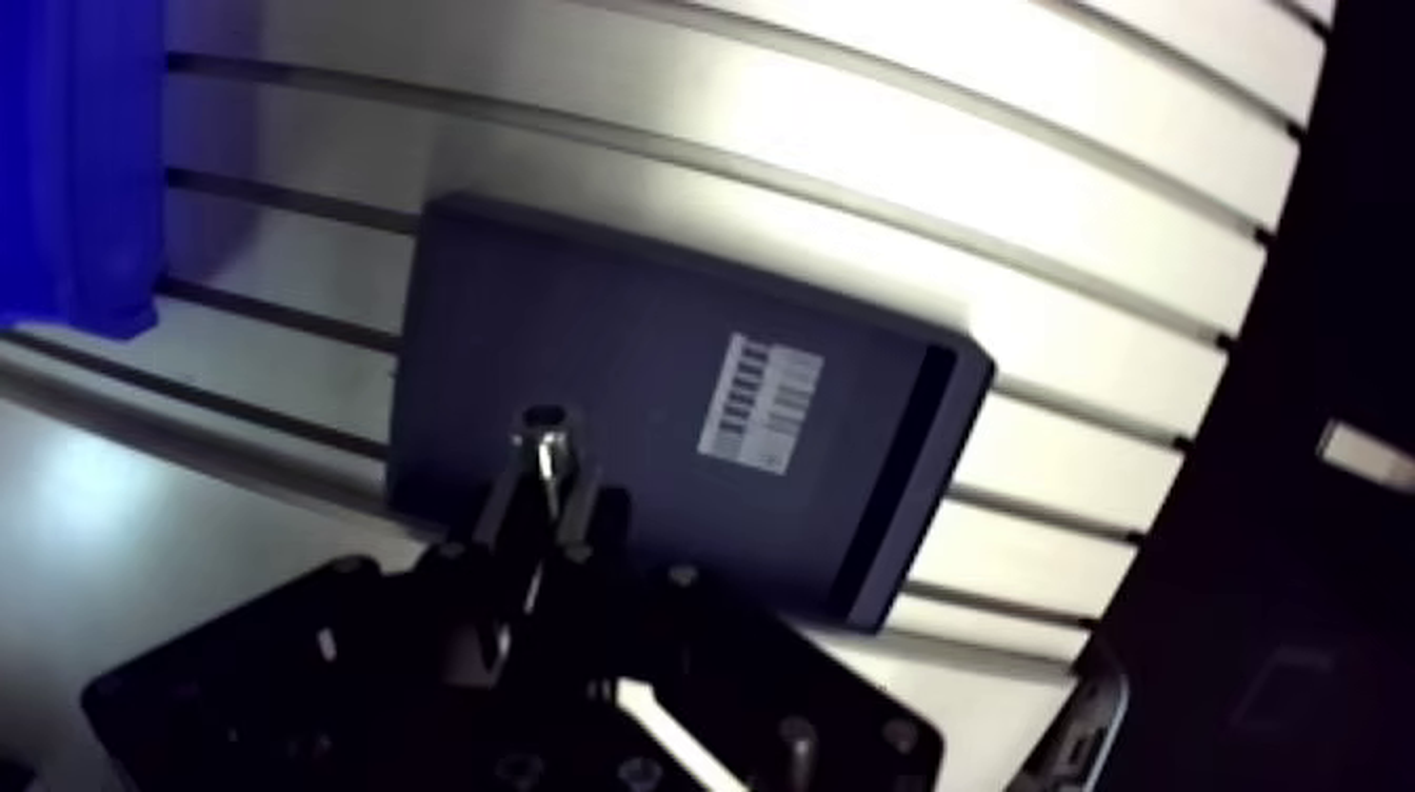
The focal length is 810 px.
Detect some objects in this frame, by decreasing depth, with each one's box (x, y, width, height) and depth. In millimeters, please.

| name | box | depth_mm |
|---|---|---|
| dark gray box | [390, 196, 602, 434] | 314 |
| blue plastic bin | [0, 0, 164, 337] | 210 |

